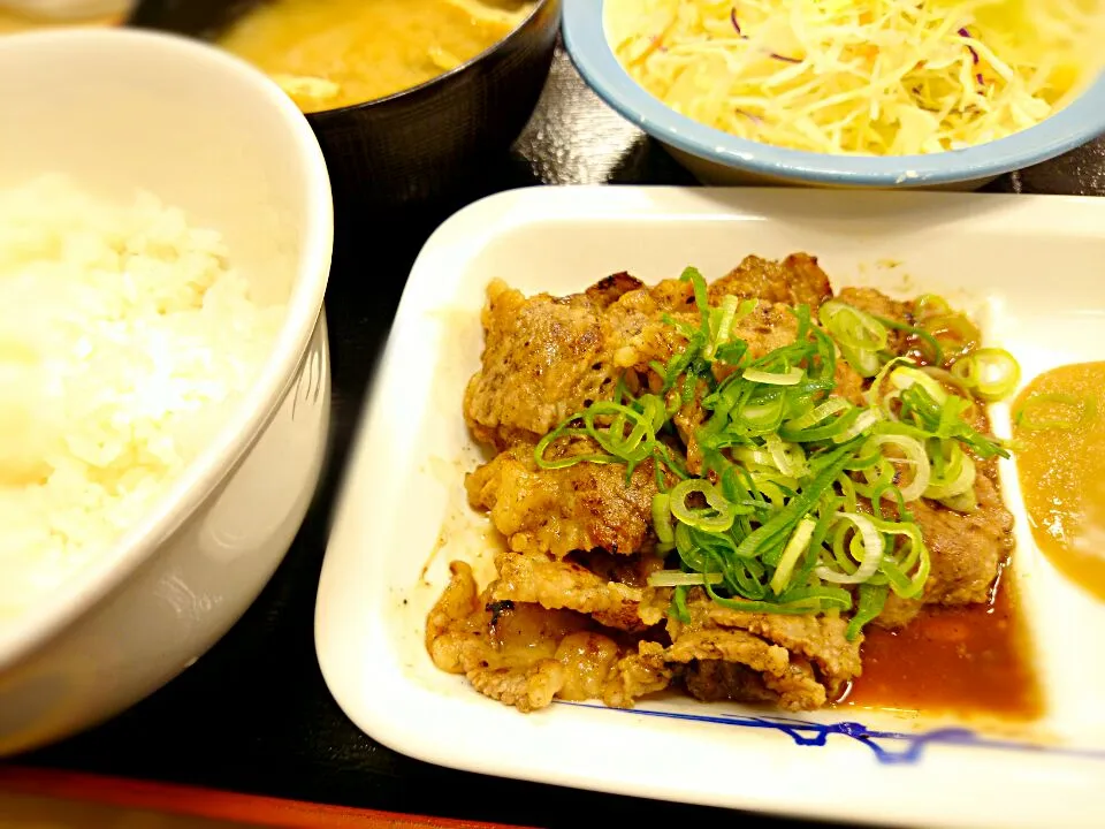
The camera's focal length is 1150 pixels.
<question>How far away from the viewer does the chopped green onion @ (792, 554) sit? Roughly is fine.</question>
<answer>Around 0.22 metres.</answer>
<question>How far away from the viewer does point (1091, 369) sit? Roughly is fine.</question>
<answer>Around 0.27 metres.</answer>
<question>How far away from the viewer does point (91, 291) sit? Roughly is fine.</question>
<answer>Around 0.22 metres.</answer>
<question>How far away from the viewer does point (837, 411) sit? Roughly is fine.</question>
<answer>Around 0.24 metres.</answer>
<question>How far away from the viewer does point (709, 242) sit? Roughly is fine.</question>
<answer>Around 0.28 metres.</answer>
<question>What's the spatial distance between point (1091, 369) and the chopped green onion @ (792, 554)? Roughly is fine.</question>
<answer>Around 0.10 metres.</answer>
